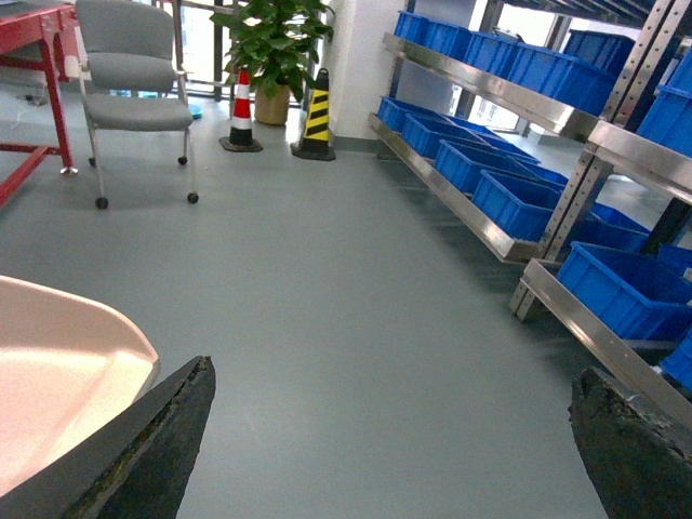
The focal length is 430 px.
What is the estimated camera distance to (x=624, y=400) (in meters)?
0.08

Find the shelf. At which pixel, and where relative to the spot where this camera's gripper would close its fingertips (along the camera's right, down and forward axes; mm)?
[475,82], offset (589, -951, 2037)

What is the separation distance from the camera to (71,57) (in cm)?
214.2

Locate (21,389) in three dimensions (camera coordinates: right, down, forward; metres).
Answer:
(-0.171, 0.062, 0.221)

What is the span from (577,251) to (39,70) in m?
2.68

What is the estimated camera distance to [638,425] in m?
0.08

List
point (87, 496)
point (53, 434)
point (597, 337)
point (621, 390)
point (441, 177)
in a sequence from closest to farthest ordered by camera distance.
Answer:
point (87, 496) → point (621, 390) → point (53, 434) → point (597, 337) → point (441, 177)

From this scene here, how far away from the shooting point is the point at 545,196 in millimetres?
2361

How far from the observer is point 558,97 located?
1676 millimetres

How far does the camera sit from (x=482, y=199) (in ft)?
7.03

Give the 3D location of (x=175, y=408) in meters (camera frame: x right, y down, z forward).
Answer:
(-0.033, 0.026, 0.080)

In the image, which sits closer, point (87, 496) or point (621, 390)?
point (87, 496)

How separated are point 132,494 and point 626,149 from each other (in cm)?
165.7

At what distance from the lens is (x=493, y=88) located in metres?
2.01

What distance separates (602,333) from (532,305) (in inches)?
20.99

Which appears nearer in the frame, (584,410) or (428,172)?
(584,410)

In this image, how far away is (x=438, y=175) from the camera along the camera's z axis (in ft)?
8.20

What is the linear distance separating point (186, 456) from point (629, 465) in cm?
8.5
